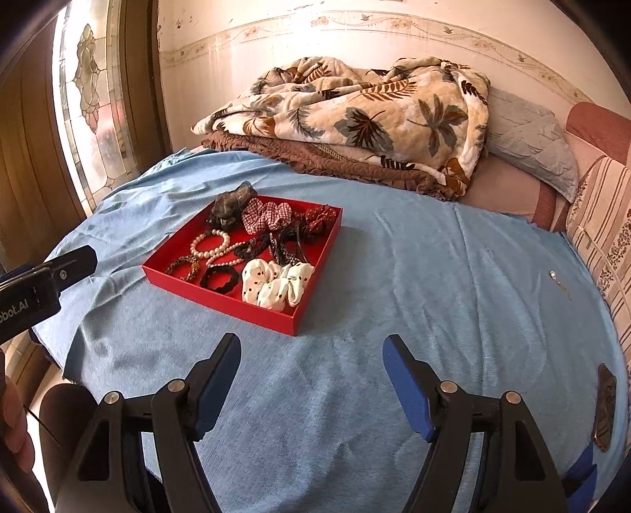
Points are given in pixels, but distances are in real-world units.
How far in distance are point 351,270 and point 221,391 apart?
0.902 ft

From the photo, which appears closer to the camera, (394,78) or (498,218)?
(498,218)

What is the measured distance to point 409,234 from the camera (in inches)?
15.89

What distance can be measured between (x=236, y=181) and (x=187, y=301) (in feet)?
1.246

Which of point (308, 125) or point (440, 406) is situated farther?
point (308, 125)

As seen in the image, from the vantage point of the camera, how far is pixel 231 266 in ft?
1.085

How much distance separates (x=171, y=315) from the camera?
26.5cm

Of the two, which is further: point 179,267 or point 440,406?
point 179,267

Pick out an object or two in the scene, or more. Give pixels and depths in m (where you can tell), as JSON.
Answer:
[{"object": "white dotted scrunchie", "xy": [275, 285], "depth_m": 0.250}, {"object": "leaf-print quilt", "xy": [355, 110], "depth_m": 0.471}, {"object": "dark clip", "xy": [605, 406]}, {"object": "pearl bracelet", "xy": [210, 244]}, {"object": "checked scrunchie", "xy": [268, 215], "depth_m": 0.362}, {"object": "black scrunchie", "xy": [219, 279], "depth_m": 0.310}]

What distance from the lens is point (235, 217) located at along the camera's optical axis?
1.237 ft

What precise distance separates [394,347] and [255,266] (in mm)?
209

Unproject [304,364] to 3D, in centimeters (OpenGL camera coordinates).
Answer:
(-0.7, -9.2, -23.1)

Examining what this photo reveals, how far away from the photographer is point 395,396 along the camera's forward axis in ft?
0.663

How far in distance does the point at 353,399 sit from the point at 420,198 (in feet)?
1.576

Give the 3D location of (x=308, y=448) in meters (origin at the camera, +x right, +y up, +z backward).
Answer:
(-0.003, -0.150, -0.167)

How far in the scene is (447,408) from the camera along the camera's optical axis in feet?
0.202

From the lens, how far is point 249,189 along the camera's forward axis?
1.198 feet

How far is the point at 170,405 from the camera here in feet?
0.199
